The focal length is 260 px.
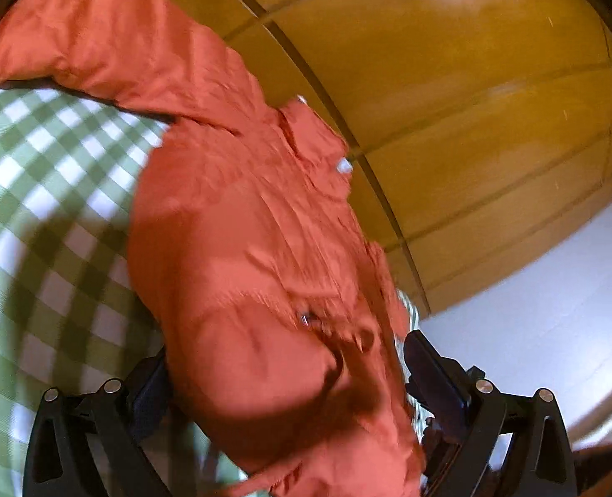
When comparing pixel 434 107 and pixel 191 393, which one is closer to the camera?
pixel 191 393

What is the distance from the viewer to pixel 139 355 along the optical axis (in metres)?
0.090

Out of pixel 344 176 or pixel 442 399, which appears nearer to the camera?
pixel 442 399

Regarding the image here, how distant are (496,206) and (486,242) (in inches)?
7.22

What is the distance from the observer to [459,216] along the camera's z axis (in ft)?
2.450

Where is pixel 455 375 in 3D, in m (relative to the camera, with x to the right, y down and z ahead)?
(0.052, 0.043, 0.069)

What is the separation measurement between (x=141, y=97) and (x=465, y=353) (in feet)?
5.007

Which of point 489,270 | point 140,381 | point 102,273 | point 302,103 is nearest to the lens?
point 140,381

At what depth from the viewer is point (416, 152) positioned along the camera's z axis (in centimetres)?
59.1

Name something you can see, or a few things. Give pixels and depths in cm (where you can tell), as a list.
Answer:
- wooden panelled headboard [446,129]: 53.6 cm
- green-checked bedspread [42,217]
- white wall [550,317]
- orange-red padded jacket [238,242]

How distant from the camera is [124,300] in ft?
0.309

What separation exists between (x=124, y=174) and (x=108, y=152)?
0.061 ft

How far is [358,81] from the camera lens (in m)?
0.469

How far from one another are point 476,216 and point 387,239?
34.9 centimetres

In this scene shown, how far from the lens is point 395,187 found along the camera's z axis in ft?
2.192

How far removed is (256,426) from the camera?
72 mm

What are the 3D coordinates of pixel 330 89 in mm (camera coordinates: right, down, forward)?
(56, -351, 482)

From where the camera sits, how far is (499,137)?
530mm
